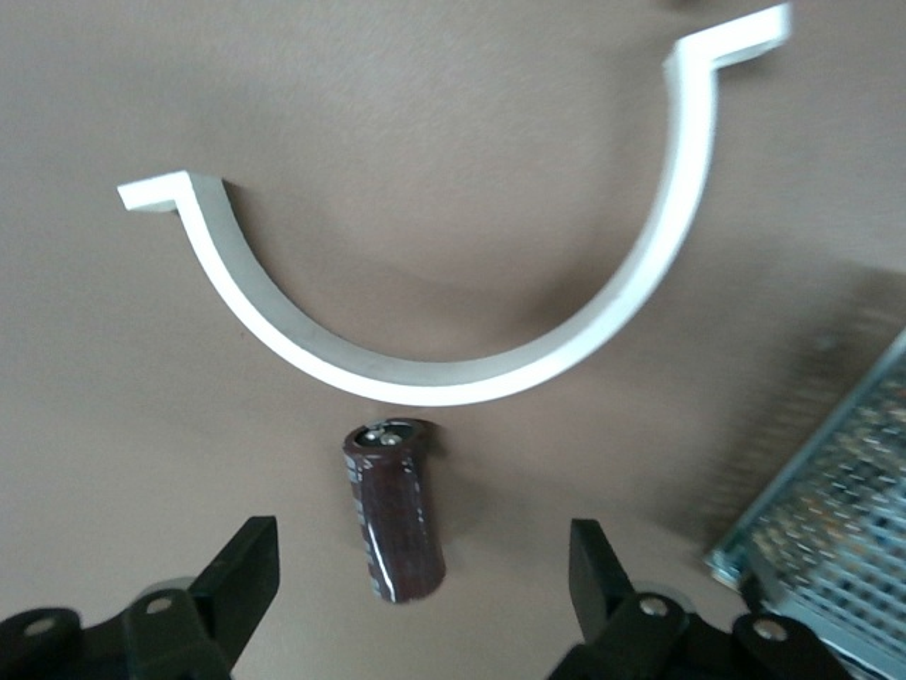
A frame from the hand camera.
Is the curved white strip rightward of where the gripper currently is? no
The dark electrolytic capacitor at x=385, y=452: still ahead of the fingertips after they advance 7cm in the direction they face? no
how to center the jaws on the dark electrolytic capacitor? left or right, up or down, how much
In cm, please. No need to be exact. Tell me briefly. Move the gripper 1cm left and 2cm up.
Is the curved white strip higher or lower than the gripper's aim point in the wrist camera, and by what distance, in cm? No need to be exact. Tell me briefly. Moving 5cm up aligns it.
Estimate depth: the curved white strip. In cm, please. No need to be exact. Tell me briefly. 19cm or so.
